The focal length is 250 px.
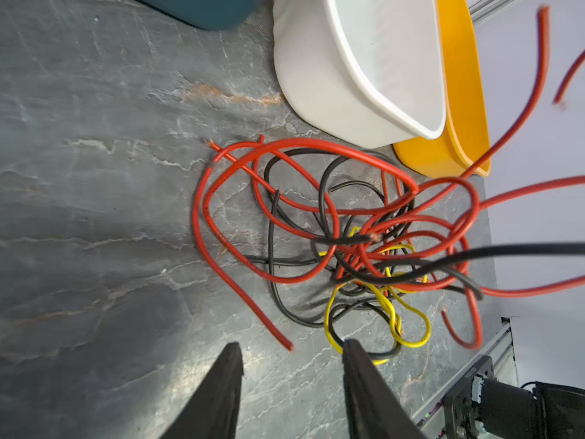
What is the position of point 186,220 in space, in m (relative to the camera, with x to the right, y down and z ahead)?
(-0.057, 0.001, 0.131)

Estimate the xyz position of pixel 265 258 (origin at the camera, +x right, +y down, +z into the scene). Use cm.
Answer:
(-1.8, 2.3, 16.1)

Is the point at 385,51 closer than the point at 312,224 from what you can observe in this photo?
No

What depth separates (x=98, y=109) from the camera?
0.110 metres

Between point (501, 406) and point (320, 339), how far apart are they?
0.321 metres

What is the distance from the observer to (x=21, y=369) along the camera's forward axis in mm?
88

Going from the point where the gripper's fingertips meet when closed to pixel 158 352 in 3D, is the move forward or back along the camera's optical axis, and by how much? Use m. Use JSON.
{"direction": "forward", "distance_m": 0.021}

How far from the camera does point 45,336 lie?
9.3 cm

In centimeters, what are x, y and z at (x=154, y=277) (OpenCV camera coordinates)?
(-6.7, 2.6, 11.8)

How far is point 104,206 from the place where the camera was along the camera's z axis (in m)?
0.108

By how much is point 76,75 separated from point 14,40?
20 mm

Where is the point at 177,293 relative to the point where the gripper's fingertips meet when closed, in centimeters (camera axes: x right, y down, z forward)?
(-5.6, -1.5, 2.9)

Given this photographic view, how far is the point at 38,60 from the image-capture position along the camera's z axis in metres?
0.098

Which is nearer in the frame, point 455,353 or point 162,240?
point 162,240

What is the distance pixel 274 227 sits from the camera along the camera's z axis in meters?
0.169

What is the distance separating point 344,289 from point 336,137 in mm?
120

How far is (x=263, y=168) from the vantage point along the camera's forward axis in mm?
167

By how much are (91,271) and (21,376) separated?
38 millimetres

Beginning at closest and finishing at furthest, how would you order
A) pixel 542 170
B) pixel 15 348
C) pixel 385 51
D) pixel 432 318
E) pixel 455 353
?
1. pixel 15 348
2. pixel 385 51
3. pixel 432 318
4. pixel 455 353
5. pixel 542 170

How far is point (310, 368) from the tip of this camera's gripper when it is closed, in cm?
9.6

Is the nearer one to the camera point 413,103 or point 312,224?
point 312,224

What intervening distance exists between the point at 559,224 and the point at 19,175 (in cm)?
76.9

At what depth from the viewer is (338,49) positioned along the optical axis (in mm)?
130

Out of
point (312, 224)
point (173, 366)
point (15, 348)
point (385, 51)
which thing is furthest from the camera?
point (385, 51)

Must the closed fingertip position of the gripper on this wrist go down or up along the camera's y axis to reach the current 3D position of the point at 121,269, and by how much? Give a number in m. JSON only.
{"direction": "up", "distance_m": 0.029}

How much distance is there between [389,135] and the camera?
0.200 metres

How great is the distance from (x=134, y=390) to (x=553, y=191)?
746 millimetres
